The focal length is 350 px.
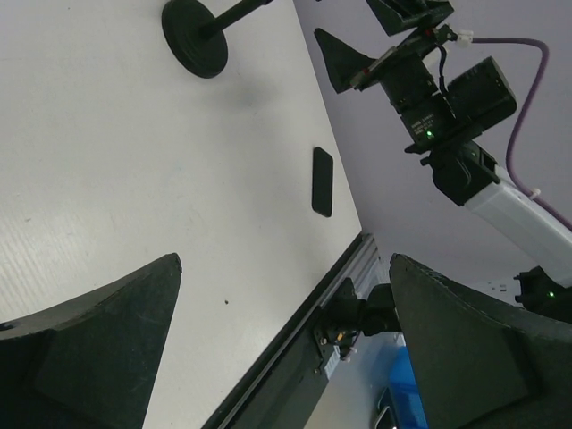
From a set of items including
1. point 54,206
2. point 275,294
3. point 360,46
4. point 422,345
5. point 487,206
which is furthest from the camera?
point 360,46

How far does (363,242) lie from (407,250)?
0.405 ft

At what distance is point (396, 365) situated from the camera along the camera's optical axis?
3.065 feet

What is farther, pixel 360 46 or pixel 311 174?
pixel 360 46

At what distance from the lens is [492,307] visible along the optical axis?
8.7 centimetres

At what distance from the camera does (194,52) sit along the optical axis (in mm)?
488

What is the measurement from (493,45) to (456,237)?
42.3cm

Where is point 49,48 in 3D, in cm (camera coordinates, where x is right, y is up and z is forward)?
(-23.9, 17.1, 34.7)

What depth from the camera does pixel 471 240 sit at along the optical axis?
84.1 cm

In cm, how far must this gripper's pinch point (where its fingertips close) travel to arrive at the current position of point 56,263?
28.1

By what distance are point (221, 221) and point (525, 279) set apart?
1.524 ft

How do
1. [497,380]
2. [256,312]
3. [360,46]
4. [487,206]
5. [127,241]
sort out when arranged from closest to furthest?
[497,380]
[127,241]
[487,206]
[256,312]
[360,46]

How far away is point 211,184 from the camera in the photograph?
1.645 feet

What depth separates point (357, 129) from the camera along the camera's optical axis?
864 mm

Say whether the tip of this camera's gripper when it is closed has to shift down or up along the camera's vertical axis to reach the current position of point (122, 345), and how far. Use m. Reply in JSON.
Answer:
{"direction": "down", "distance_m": 0.018}

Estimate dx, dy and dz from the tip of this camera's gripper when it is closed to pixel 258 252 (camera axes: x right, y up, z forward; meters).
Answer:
(-0.046, -0.035, 0.416)

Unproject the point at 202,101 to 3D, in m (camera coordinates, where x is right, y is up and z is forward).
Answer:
(-0.125, 0.172, 0.508)

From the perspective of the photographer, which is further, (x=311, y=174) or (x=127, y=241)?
(x=311, y=174)

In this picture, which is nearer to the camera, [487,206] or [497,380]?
[497,380]

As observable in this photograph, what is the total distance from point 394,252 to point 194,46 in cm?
70.5

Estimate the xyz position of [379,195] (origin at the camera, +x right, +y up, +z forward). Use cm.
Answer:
(23.5, 6.4, 90.4)

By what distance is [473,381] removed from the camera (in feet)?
0.267

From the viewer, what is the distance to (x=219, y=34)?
0.535 meters

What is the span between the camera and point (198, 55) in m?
0.494

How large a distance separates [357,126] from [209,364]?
643mm

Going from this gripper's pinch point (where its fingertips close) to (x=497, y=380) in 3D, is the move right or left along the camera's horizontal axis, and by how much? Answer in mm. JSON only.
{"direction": "right", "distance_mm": 45}

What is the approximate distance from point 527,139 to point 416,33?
0.438 meters
